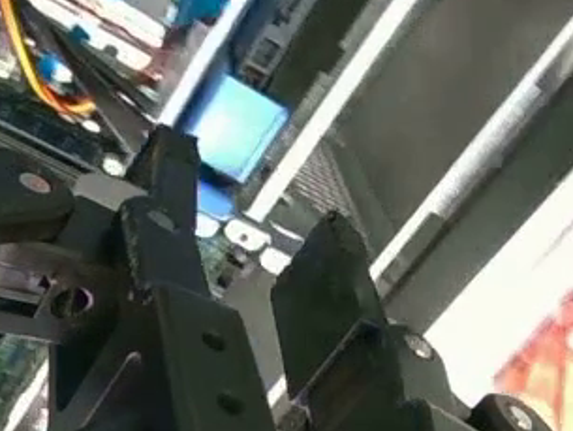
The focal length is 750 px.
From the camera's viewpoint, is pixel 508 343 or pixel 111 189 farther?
pixel 508 343

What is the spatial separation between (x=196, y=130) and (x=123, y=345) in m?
0.133

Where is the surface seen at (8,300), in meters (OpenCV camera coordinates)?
(-0.039, 0.012, 0.101)

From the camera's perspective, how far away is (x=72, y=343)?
106mm

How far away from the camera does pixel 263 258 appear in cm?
24.0

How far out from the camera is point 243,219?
23.5 cm

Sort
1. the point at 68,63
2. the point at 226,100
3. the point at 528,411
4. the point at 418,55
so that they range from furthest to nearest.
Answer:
the point at 418,55 → the point at 68,63 → the point at 226,100 → the point at 528,411

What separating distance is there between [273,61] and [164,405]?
15.4cm

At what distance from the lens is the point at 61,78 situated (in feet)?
1.041

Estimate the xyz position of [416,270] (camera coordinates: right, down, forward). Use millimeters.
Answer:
(39, 17, 232)

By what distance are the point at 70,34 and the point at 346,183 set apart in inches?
5.21

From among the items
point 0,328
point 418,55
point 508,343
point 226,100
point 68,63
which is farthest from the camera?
point 508,343

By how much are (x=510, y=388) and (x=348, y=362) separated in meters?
0.377

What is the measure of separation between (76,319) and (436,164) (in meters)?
0.187

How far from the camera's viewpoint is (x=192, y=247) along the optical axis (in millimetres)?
112

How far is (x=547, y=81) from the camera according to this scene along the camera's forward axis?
0.214 meters

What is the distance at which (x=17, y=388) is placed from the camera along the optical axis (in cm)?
35.5

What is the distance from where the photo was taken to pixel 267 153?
23.1 cm

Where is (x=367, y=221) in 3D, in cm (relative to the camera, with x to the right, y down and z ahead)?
(3.1, 0.2, 29.9)

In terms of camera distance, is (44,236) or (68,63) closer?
(44,236)

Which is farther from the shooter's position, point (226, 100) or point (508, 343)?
point (508, 343)

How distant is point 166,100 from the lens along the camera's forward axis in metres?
0.238
